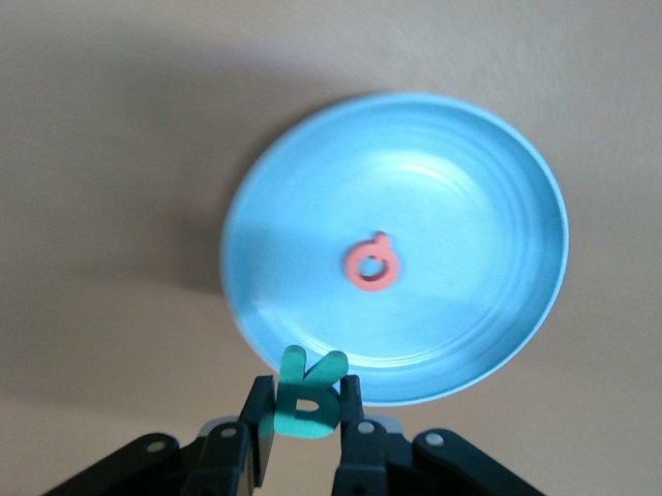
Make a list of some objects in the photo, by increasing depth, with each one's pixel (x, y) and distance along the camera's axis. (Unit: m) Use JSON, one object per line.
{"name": "pink foam ring", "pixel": [379, 248], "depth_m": 0.240}
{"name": "blue plate", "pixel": [422, 240], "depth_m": 0.244}

